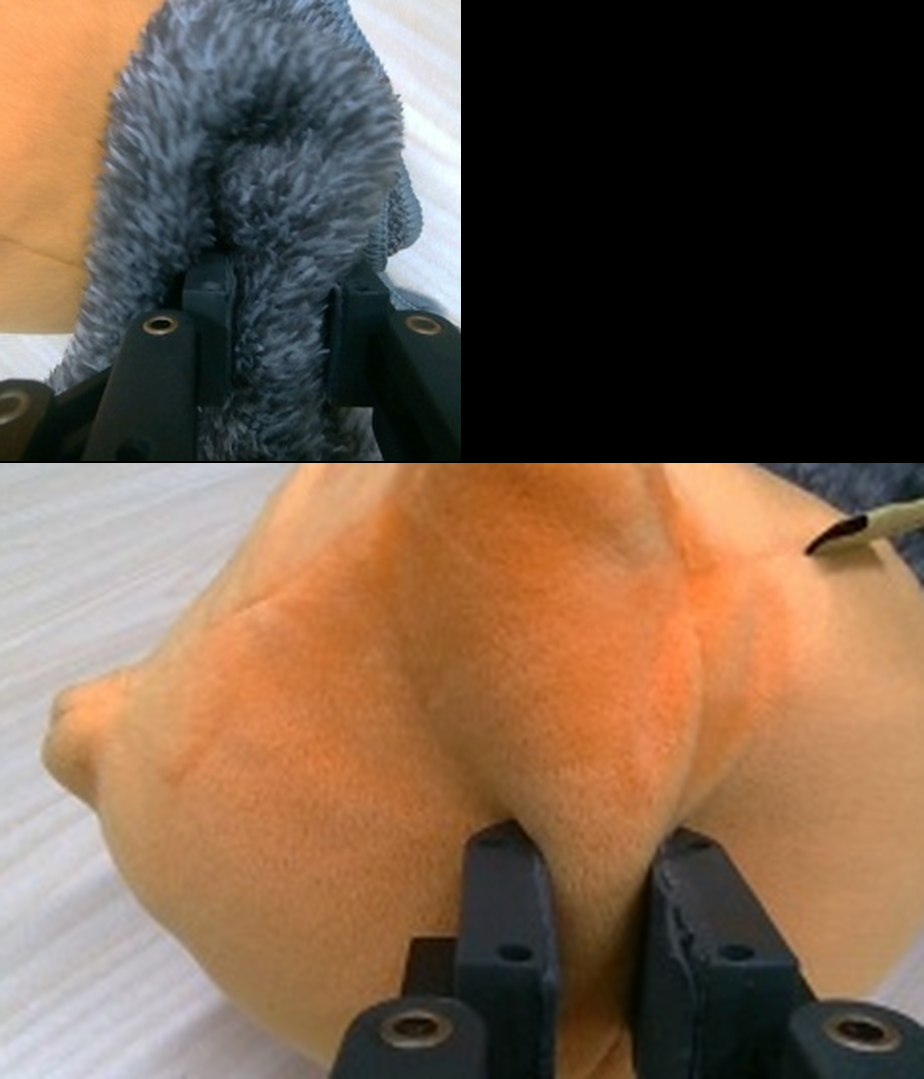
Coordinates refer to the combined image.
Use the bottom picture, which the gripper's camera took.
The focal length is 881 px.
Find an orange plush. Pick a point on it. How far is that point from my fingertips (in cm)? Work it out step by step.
Where the fingertips would meet: pixel (591, 902), depth ~ 11.2 cm
Orange plush: pixel (544, 712), depth ~ 9.2 cm
Forward = object depth - fingertip depth = 9.2 - 11.2 = -2.0 cm
Right of the fingertips ~ -0.7 cm
Down from the fingertips ~ -2.1 cm
Straight-line distance = sqrt(forward**2 + right**2 + down**2) = sqrt((-2.0)**2 + (-0.7)**2 + (-2.1)**2) = 3.0 cm
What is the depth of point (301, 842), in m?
0.11
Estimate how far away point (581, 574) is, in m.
0.09
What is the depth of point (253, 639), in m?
0.10
